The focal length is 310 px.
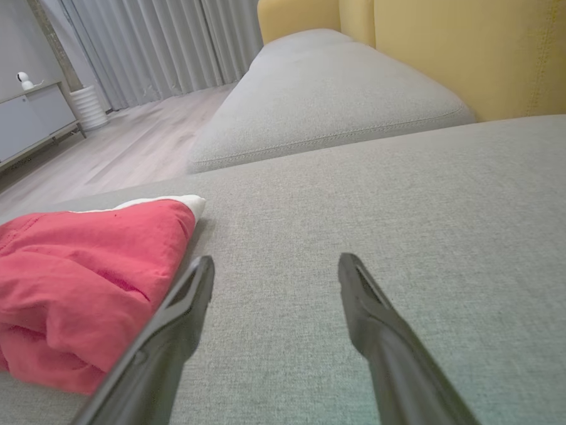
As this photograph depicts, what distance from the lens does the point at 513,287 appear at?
0.17 meters

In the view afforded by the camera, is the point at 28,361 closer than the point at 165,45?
Yes

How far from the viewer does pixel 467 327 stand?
15.3cm

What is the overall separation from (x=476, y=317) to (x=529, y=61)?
0.48 m

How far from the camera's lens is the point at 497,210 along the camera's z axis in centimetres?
22.1

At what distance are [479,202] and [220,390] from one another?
219 mm

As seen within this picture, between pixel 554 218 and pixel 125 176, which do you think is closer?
pixel 554 218

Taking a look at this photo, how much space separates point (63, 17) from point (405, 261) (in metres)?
4.28

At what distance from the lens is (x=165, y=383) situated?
64 mm

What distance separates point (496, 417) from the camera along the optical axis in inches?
4.70

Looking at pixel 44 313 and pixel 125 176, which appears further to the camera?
pixel 125 176

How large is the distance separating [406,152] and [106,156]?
7.274 feet

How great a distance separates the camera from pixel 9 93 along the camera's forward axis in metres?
2.42

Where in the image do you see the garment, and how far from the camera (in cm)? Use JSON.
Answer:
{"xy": [59, 278], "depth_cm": 15.7}

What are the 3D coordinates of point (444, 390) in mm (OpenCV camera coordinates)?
(34, 37, 62)

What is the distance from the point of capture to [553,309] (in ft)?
0.50

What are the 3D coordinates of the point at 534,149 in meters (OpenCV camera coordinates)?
(0.231, -0.057, 0.290)

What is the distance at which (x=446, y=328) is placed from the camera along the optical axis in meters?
0.15
